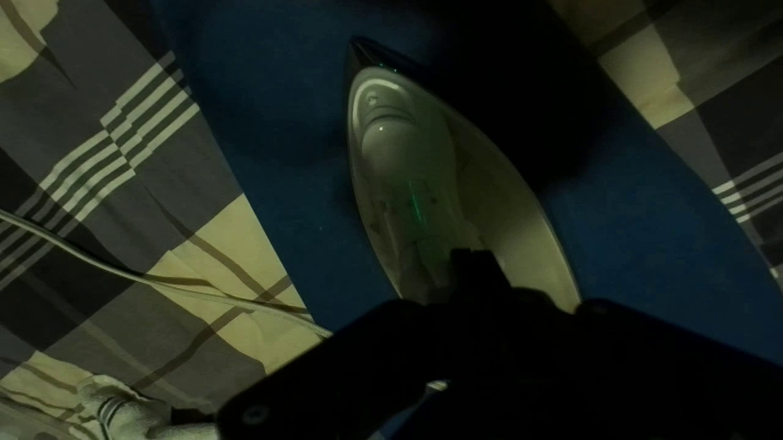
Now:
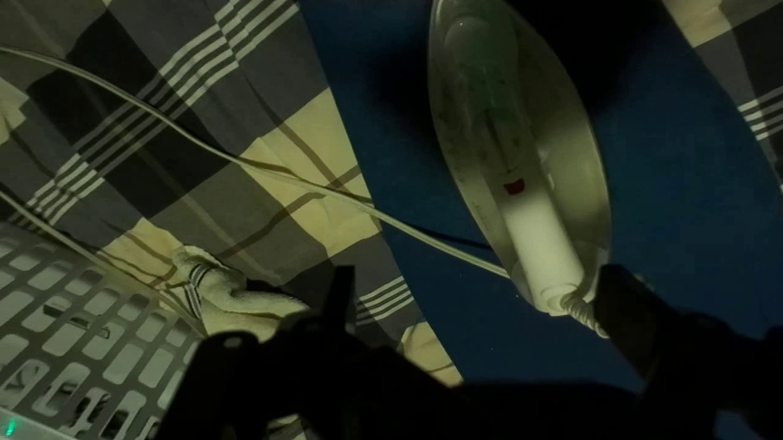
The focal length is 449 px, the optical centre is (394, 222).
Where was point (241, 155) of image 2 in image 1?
[149, 272]
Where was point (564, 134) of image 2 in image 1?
[521, 240]
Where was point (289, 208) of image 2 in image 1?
[214, 326]
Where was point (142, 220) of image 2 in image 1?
[36, 352]
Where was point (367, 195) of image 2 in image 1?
[303, 306]
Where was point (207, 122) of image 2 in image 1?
[103, 238]
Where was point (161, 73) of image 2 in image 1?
[43, 187]
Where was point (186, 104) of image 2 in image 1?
[76, 219]
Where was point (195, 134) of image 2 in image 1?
[90, 253]
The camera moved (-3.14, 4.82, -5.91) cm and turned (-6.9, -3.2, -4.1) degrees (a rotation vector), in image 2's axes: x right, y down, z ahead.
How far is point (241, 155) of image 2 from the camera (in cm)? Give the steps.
Match in image 1: (149, 272)
Lens distortion: small
With the camera's turn undone = (149, 272) rotated by (6.9, 3.2, 4.1) degrees = (181, 201)
Parallax in x = 181 - 241 = -60 px
Pixels from centre = 181 - 394 = -213 px
Depth = (focal length × move right - pixels from centre × move ahead) / parallax = (449 × (-3.14) - (-213) × (-5.91)) / (-60) = (-1409.86 - 1258.83) / (-60) = -2668.69 / (-60) = 44.5 cm
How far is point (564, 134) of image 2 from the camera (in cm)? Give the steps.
Match in image 1: (521, 240)
Lens distortion: small
With the camera's turn undone = (521, 240) rotated by (6.9, 3.2, 4.1) degrees = (549, 196)
Parallax in y = 196 - 134 = 62 px
Pixels from centre = 196 - 222 = -26 px
Depth = (focal length × move down - pixels from centre × move ahead) / parallax = (449 × 4.82 - (-26) × (-5.91)) / 62 = (2164.18 - 153.66) / 62 = 2010.52 / 62 = 32.4 cm
